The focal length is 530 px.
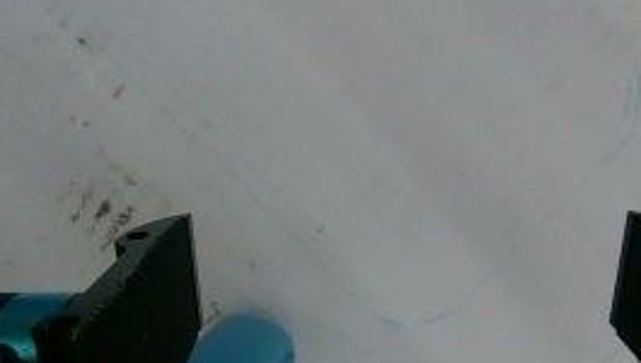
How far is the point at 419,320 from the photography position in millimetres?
259

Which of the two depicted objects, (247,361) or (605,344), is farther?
(605,344)

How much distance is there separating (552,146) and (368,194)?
0.302ft

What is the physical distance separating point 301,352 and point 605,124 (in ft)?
0.62

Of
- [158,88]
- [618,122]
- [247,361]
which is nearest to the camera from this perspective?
[247,361]

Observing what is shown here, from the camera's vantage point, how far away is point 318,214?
0.26 meters

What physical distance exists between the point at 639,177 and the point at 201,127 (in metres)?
0.22

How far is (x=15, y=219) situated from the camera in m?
0.28

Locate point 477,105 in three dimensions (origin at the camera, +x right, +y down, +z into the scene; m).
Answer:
(0.077, -0.037, 0.254)

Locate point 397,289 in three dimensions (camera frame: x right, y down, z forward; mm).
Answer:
(39, 54, 260)

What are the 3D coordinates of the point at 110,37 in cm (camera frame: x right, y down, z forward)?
(-10.6, -7.2, 27.6)

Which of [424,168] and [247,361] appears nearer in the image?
[247,361]

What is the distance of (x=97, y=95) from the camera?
27.7 centimetres

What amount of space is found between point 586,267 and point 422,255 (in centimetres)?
8.1

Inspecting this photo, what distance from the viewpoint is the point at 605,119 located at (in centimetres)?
24.7

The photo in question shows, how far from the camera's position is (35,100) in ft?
0.92

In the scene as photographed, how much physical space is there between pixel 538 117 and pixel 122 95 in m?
0.21

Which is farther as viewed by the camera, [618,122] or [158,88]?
[158,88]

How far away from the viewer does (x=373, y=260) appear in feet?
0.86

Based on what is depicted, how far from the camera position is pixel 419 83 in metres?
0.26

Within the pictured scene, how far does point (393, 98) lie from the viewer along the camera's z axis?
259 millimetres

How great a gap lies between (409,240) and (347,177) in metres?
0.04

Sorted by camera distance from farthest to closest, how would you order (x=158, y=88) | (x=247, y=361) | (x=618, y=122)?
(x=158, y=88)
(x=618, y=122)
(x=247, y=361)
